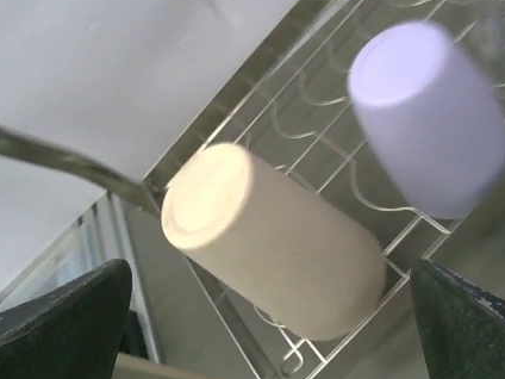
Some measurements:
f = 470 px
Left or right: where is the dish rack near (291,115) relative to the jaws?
right

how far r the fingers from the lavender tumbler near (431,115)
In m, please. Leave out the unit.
0.130

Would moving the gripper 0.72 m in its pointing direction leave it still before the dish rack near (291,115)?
No.

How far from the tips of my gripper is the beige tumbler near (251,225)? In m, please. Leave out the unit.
0.080

